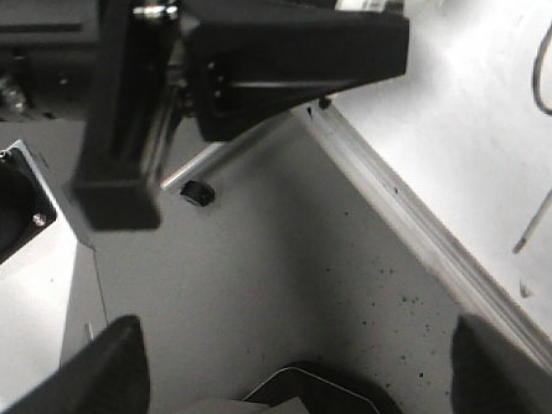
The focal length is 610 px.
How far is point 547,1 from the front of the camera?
18.8cm

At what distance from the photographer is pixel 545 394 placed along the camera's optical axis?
0.082 meters

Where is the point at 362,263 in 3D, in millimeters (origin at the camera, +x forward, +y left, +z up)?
(1160, -167, -108)

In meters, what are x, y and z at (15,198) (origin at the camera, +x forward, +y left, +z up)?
(0.436, 0.182, 0.006)

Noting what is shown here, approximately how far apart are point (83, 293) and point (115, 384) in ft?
1.233

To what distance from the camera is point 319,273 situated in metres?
1.190

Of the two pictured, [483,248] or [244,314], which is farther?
[244,314]

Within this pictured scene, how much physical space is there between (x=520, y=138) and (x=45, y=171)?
381 millimetres

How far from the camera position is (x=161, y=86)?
19.2 cm

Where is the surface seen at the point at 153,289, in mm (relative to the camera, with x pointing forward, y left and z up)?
(1326, 264, -177)

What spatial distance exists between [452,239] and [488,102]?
58mm

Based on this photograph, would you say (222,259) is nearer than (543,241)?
No

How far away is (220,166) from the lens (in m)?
1.339

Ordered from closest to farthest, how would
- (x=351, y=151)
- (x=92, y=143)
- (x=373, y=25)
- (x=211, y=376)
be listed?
(x=92, y=143) → (x=373, y=25) → (x=351, y=151) → (x=211, y=376)

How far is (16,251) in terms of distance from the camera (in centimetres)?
44.7

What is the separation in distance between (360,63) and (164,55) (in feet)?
0.212

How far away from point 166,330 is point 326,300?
1.158 ft

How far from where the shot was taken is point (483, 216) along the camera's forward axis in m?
0.227

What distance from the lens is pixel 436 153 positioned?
0.238 m

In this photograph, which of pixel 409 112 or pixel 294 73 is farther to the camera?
pixel 409 112

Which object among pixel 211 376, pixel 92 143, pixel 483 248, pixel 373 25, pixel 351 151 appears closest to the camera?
pixel 92 143

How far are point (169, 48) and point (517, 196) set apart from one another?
130 mm

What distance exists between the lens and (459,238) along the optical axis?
0.783ft
